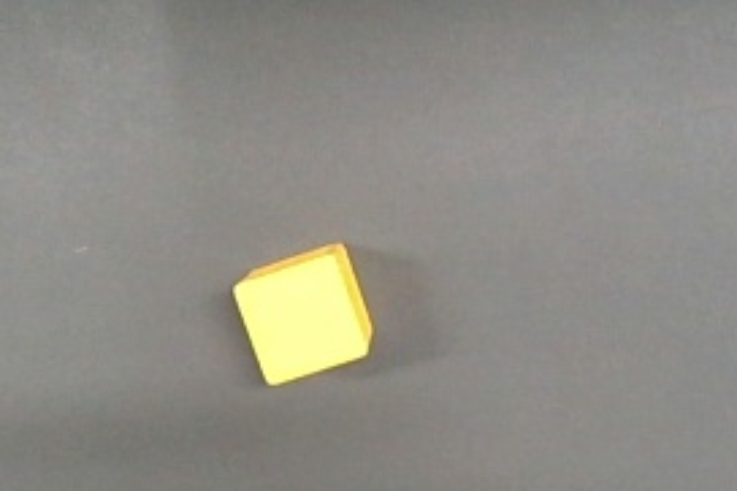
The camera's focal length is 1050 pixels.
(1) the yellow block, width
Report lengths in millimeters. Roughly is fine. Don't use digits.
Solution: Fifty-four millimetres
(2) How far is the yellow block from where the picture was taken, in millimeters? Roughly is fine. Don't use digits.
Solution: Four hundred eighty-seven millimetres
